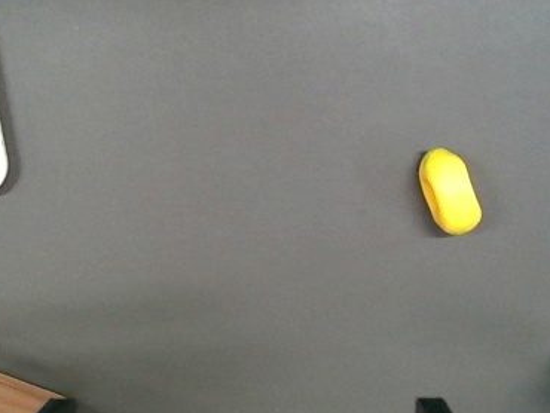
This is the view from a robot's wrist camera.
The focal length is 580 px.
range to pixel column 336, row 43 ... 554 mm.
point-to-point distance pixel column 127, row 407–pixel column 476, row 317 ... 387 mm.
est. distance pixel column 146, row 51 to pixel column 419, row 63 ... 265 mm.
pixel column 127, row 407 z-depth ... 620 mm.
